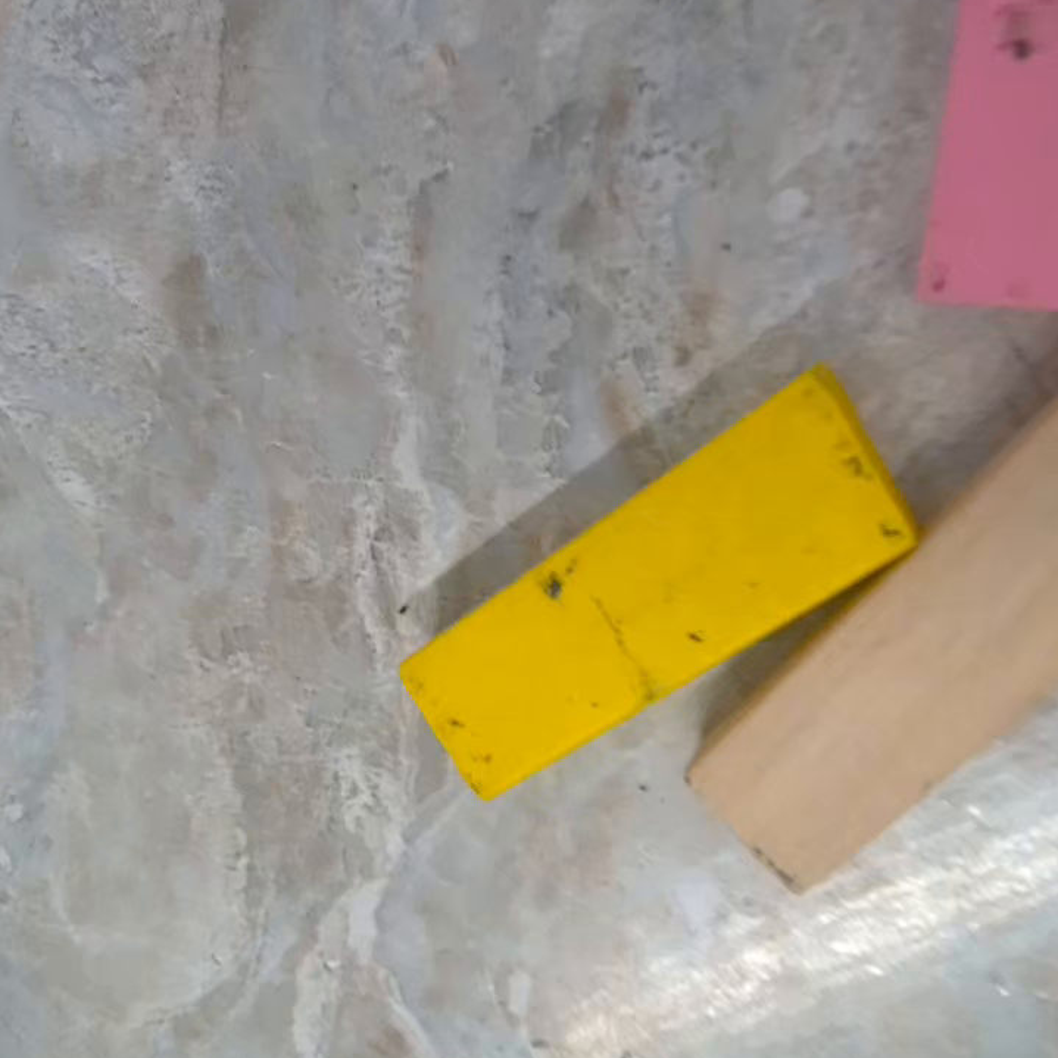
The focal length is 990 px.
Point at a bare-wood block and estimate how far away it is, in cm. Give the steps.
Position in the image: (973, 623)
Edge pixels: (895, 565), (1036, 711)
Apparent size = √((1036 − 895)² + (711 − 565)²) = 203 px
True size ≈ 3.1 cm
Distance = focal length × true size ÷ apparent size = 990 × 3.1 ÷ 203 = 15.1 cm
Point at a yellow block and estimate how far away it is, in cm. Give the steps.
Position in the image: (661, 586)
Edge pixels: (425, 719), (876, 452)
Apparent size = √((876 − 425)² + (719 − 452)²) = 524 px
True size ≈ 9.3 cm
Distance = focal length × true size ÷ apparent size = 990 × 9.3 ÷ 524 = 17.6 cm
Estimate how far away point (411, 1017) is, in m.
0.234
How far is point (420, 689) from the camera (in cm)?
18.8
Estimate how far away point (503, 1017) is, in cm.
22.5
